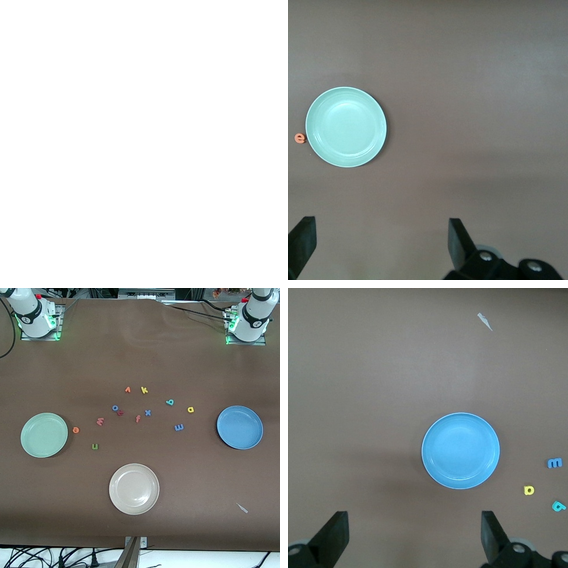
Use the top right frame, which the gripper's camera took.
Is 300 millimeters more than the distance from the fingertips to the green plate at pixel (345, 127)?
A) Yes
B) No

B

